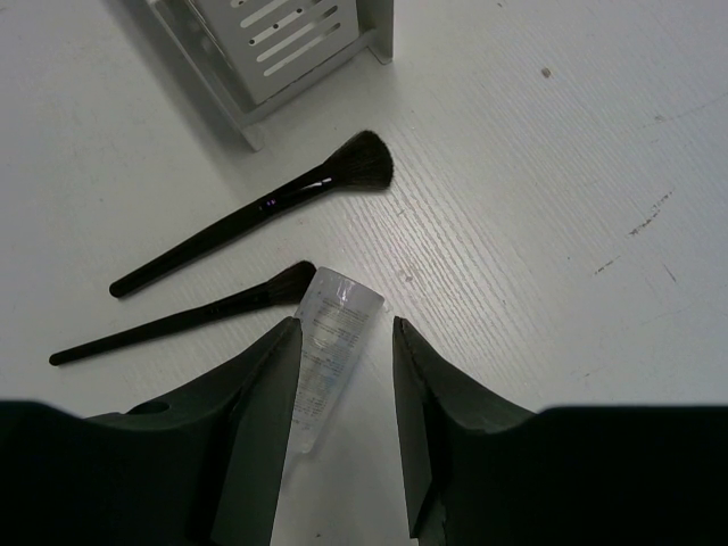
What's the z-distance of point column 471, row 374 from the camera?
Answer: Depth: 25.9 centimeters.
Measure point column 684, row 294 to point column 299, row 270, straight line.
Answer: I'd say 22.7 centimeters.
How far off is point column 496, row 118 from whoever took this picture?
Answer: It's 27.8 centimeters away.
